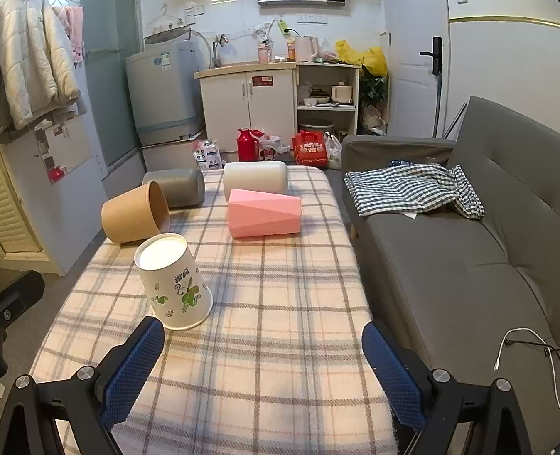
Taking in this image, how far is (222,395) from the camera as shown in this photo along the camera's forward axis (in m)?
0.181

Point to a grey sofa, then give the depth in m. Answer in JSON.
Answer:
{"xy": [471, 259], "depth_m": 0.589}

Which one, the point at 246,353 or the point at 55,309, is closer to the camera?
the point at 246,353

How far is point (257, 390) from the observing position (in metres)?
0.187

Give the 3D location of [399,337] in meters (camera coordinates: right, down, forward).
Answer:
(0.277, 0.243, 0.500)

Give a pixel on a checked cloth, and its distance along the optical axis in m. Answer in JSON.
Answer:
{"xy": [414, 191], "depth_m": 0.826}

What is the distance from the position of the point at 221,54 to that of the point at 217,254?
2.220 metres

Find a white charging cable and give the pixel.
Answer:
(553, 374)

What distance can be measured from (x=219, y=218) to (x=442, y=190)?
2.635 feet

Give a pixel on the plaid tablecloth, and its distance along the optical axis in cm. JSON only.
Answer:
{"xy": [264, 343], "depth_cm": 22.6}

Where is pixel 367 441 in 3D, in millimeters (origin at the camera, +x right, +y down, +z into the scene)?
(73, 167, 141)

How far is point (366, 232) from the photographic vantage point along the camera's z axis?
78.7cm

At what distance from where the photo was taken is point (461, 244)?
0.647m

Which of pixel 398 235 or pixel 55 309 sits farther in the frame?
pixel 55 309

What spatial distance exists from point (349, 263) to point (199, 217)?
251mm

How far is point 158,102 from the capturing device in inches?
64.59

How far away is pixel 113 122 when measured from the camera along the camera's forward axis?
1483mm

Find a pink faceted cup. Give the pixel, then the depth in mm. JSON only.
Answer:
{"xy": [264, 212], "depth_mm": 334}

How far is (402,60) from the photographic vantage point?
58.16 inches

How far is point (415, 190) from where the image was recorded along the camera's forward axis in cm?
82.6

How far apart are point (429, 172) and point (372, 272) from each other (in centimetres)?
50.7

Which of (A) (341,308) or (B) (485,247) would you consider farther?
(B) (485,247)

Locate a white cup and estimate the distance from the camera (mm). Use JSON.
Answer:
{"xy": [256, 179], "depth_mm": 403}
